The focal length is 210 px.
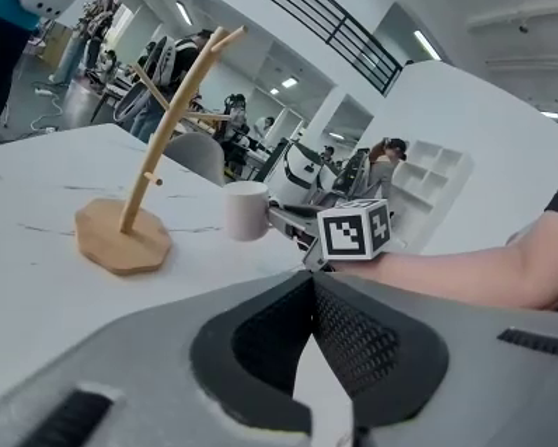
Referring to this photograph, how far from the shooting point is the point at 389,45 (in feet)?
9.496

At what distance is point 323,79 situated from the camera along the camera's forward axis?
10.366ft

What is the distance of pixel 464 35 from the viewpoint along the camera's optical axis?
7.784ft

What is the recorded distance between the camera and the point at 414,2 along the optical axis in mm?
2063

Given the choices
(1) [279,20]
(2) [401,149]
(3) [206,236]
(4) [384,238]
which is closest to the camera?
(4) [384,238]

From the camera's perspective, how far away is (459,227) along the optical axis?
1.617 m

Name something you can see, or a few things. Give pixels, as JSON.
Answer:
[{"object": "mug tree", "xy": [153, 175]}]

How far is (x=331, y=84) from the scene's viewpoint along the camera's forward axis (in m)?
3.172

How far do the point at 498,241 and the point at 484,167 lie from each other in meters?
0.776

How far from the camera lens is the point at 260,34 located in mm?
2743

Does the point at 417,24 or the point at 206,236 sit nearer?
the point at 206,236

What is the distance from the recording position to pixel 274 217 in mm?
346

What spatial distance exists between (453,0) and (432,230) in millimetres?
5030

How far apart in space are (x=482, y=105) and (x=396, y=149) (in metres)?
1.332

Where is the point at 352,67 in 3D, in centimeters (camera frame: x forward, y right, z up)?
(297.6, 129.7, 278.0)

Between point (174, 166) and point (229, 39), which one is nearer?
point (229, 39)

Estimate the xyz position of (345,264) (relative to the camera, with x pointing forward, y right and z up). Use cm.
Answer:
(27.4, 8.5, -5.6)

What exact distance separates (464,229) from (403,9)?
443.8 cm
